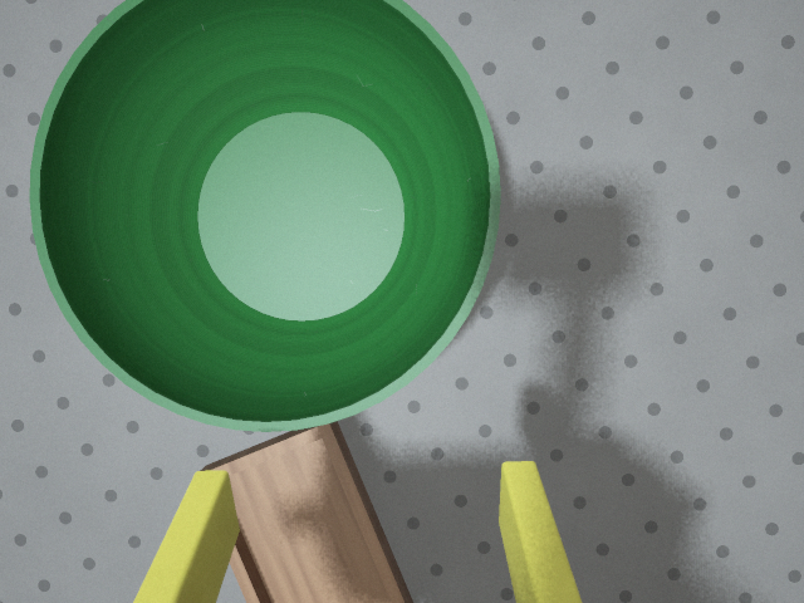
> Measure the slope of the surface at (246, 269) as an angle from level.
Approx. 0°
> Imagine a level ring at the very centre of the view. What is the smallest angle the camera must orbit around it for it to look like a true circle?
Approx. 3°
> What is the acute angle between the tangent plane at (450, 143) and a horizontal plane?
Approx. 66°
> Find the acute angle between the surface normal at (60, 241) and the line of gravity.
Approx. 83°
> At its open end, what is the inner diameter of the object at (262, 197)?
Approx. 113 mm
